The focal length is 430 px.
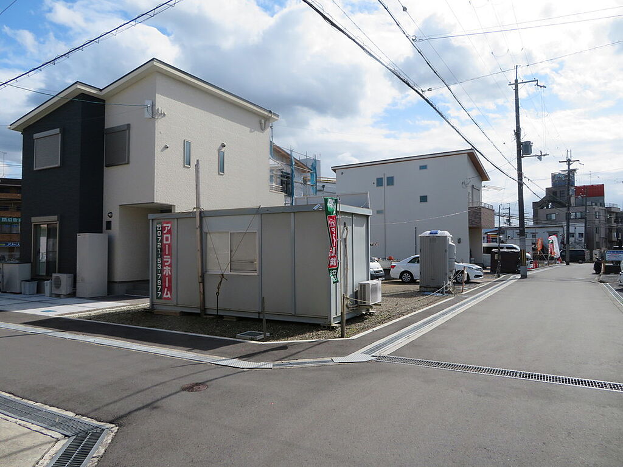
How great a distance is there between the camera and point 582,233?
70.9 metres

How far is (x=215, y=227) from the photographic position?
11234 millimetres

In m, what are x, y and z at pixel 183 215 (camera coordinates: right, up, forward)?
(-3.53, 0.49, 11.74)

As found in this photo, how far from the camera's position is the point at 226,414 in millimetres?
4945

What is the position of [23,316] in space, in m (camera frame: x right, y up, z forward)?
(-8.23, -2.38, 12.16)

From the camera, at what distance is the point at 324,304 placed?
970cm

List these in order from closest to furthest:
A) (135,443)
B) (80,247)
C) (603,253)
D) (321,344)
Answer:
(135,443), (321,344), (80,247), (603,253)

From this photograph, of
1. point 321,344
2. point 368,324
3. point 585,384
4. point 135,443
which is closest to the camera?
point 135,443

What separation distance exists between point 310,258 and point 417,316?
393 cm

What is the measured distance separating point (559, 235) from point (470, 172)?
38.8 meters

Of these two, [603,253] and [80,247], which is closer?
[80,247]

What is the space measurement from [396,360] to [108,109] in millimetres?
16209

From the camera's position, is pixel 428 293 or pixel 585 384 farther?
pixel 428 293

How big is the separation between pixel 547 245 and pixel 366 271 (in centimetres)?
5681

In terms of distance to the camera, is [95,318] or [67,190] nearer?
[95,318]

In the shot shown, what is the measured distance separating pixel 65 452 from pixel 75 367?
3.18 m

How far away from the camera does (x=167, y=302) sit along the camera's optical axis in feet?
39.3

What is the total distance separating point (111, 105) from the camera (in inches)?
695

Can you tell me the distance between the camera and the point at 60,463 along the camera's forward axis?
13.0 feet

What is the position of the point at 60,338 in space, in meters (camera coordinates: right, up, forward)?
(-5.46, -2.29, 9.26)

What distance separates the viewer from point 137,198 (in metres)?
16.4

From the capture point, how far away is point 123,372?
6.64m

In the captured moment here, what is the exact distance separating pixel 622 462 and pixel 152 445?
171 inches
